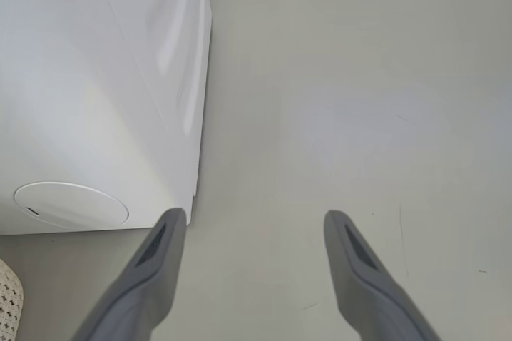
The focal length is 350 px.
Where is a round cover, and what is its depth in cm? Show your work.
Pixel: (70, 205)
Edges: (13, 196), (128, 215)
Size in pixels = sqrt((128 - 13)^2 + (215 - 196)^2) = 117 px
Real size ≈ 11.0 cm
Distance = focal length * real size / size in pixels = 350 * 11.0 / 117 = 32.9 cm
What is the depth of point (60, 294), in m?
0.391
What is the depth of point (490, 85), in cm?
46.7
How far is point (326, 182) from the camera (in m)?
0.421
